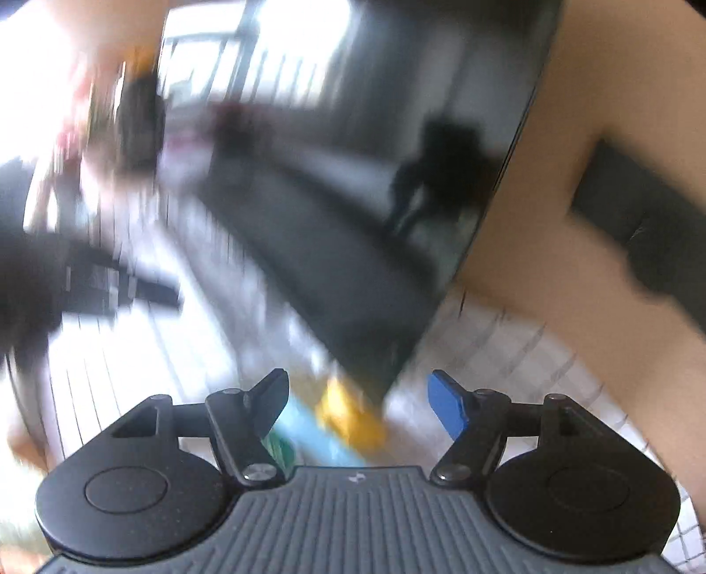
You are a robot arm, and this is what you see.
Can you tell me which is farther away, pixel (473,134) or the big dark screen at (335,184)?
big dark screen at (335,184)

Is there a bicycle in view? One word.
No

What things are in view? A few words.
Black gripper, dark glossy panel, yellow object, light-blue strip, checked surface

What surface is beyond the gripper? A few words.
A white surface with dark grid lines

Which sits further from the lens, pixel (614,388) or pixel (454,203)?
pixel (614,388)

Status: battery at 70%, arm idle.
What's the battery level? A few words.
70%

